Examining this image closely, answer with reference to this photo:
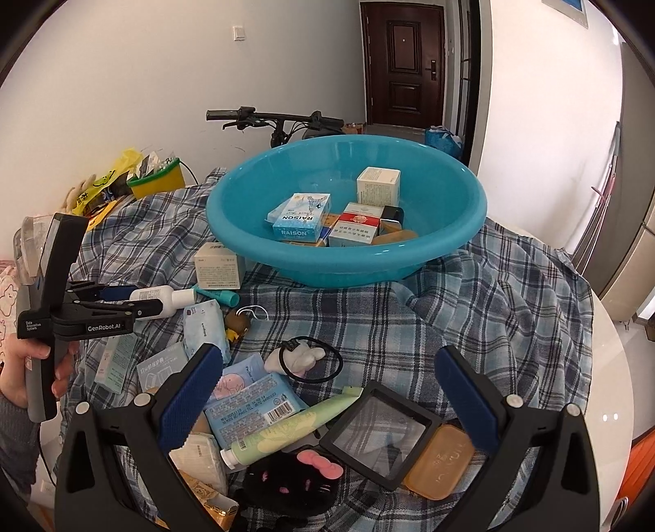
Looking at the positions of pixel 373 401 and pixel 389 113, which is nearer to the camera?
pixel 373 401

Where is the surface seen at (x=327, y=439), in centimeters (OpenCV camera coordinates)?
(0.1, 12.1, 15.4)

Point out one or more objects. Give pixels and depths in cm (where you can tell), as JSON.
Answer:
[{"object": "hair tie", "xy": [315, 361]}, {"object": "cream box", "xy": [378, 186], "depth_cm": 34.3}, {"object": "blue basin", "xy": [348, 228], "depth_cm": 32.2}, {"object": "amber soap bar", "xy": [440, 462], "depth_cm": 13.4}, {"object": "green tube", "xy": [295, 426], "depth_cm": 15.6}, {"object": "blue-and-white carton", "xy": [301, 221], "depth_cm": 30.5}]

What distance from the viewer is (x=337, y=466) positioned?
0.140m

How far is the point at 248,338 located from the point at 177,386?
183 millimetres

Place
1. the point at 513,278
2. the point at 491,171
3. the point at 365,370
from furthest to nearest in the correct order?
the point at 491,171
the point at 513,278
the point at 365,370

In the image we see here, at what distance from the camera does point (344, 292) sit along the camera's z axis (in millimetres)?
246

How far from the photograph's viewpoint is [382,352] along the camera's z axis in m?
0.212

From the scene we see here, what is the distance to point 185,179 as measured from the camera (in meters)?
0.902

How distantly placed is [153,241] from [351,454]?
1.492 feet

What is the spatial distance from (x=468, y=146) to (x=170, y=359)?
2.589 metres

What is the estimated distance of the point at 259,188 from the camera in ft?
1.214

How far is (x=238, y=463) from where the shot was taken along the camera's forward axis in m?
0.135

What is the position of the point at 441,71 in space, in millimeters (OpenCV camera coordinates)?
(1678, -2934, 2477)

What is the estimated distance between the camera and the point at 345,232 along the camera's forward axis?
318mm

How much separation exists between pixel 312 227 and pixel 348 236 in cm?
4.7

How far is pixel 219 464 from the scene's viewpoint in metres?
0.136

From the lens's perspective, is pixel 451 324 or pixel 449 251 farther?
pixel 451 324
